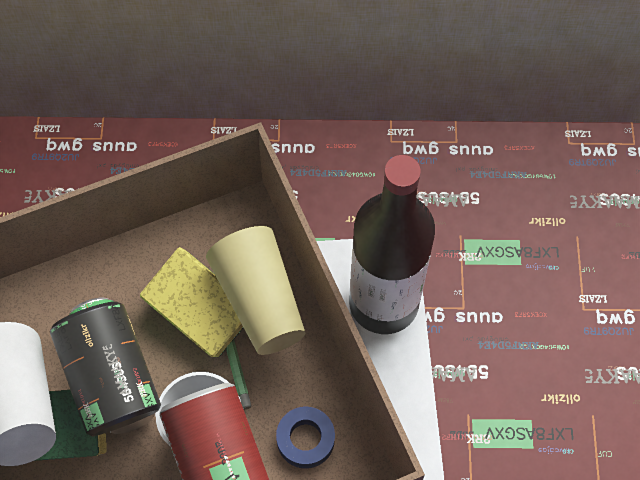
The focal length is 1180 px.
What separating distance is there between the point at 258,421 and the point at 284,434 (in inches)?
1.51

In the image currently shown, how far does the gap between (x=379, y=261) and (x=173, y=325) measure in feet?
0.917

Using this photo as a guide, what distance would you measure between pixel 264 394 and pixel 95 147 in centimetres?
35.4

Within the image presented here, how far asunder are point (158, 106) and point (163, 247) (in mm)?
363

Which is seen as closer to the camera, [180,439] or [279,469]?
[180,439]

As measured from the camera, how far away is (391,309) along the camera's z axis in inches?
46.71

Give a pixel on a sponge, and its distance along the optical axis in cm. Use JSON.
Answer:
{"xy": [193, 302], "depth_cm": 121.1}

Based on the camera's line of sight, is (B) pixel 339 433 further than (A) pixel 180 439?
Yes

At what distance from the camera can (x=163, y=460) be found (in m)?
1.194

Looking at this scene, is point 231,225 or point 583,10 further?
point 583,10

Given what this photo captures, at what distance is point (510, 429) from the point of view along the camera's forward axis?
1212mm

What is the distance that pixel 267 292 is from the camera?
1.151 meters

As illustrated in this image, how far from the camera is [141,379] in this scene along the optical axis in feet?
3.586

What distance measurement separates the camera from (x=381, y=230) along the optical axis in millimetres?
1061

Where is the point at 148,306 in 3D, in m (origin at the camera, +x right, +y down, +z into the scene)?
(-0.184, 0.071, 1.263)

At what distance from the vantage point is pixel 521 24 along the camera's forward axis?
141.5 centimetres

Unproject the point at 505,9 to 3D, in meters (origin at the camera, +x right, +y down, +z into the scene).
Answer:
(0.218, -0.271, 1.388)

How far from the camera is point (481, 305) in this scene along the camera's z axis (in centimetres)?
126.8
